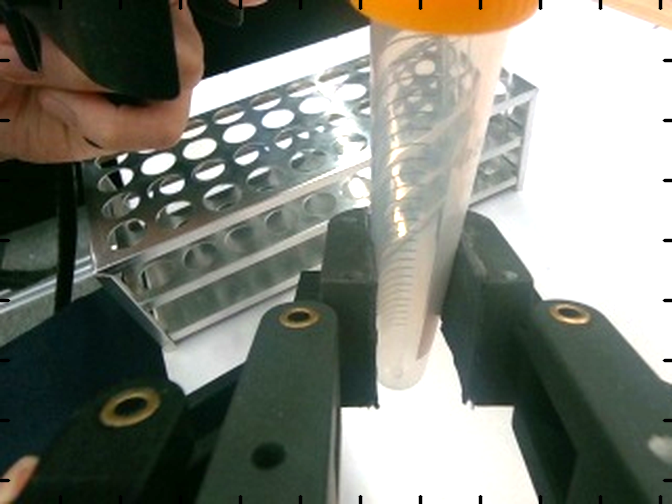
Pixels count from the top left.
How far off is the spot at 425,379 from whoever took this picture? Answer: 8.7 inches
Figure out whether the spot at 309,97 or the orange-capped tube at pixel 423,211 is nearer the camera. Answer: The orange-capped tube at pixel 423,211
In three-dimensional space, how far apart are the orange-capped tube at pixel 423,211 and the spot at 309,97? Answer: 8.7 inches
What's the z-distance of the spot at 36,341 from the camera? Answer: 12.8 inches
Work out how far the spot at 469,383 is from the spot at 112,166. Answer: 9.6 inches
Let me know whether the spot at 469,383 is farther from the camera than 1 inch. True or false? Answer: True
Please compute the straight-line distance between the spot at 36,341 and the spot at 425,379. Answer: 10.6 inches
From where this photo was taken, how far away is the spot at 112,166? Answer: 10.4 inches
